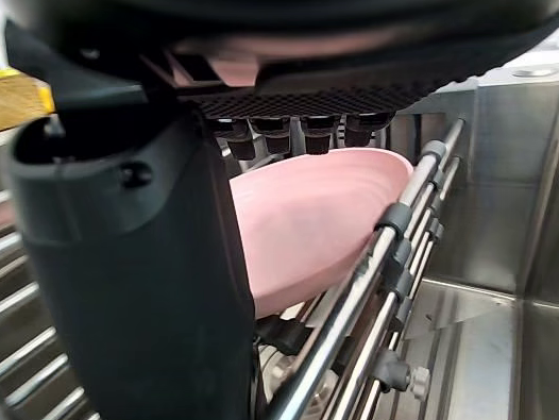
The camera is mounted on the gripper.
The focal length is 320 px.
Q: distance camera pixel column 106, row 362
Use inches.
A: 2.2
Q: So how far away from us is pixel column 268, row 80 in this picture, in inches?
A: 2.5
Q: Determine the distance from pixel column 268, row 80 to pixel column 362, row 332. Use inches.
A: 3.9
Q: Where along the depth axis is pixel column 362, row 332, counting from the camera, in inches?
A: 4.8
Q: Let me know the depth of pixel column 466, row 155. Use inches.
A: 10.3
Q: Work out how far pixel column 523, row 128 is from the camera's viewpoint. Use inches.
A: 9.1
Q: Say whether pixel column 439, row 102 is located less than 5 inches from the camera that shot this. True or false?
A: False
